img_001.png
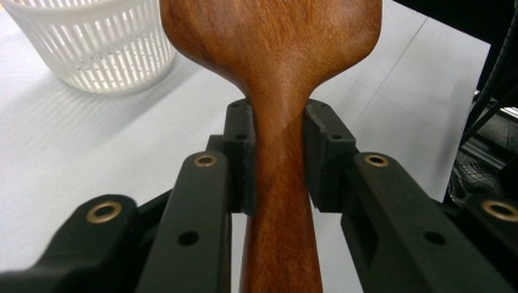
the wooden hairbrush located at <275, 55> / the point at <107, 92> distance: 218 millimeters
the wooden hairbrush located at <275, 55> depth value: 92 millimeters
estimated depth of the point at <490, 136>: 1171 millimeters
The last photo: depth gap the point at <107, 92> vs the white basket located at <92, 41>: 45 millimeters
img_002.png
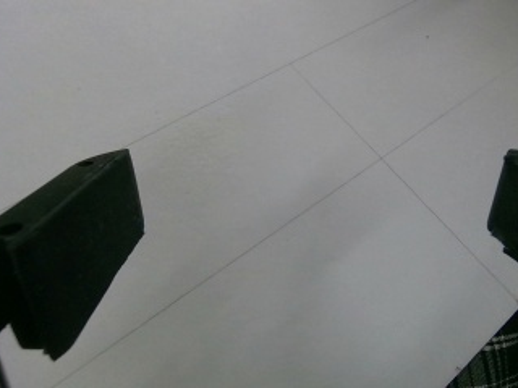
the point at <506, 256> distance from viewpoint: 182 millimeters
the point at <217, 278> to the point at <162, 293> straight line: 27 millimeters
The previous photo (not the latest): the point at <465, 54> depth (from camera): 411 millimeters
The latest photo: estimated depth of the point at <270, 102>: 227 millimeters
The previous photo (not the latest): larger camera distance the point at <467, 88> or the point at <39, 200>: the point at <467, 88>
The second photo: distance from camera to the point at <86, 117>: 222 millimeters
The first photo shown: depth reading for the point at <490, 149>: 1133 millimeters
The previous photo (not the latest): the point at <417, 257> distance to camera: 47 millimeters
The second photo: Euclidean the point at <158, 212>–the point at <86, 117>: 80 millimeters
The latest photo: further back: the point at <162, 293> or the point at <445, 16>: the point at <445, 16>
